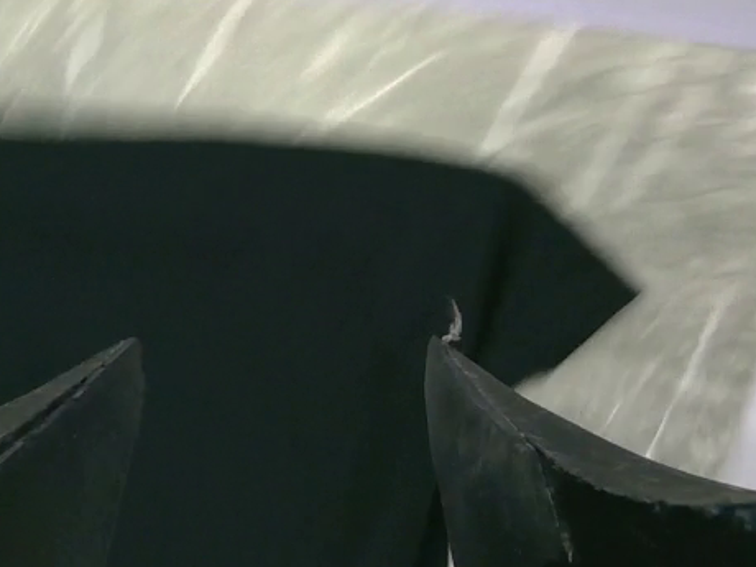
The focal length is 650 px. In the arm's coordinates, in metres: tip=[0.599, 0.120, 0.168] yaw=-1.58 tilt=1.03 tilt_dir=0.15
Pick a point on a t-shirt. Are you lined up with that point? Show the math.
T-shirt: at (281, 280)
Going straight down, the gripper lands at: (379, 361)
Error right in the picture ≈ -0.045 m
Error up in the picture ≈ 0.038 m
Picture right, in the arm's axes = (cos(yaw), sin(yaw)) = (cos(-1.58), sin(-1.58)) = (-0.009, -1.000)
Picture up, in the arm's axes = (-sin(yaw), cos(yaw)) = (1.000, -0.009)
Move = error right × picture right + error up × picture up = -0.045 × (-0.009, -1.000) + 0.038 × (1.000, -0.009) = (0.038, 0.045) m
Target = tip + move = (0.599, 0.120) + (0.038, 0.045) = (0.637, 0.165) m
Length of the move = √(0.038² + 0.045²) = 0.059 m
Lined up (within 0.02 m)? 0.059 ≥ 0.02, so no
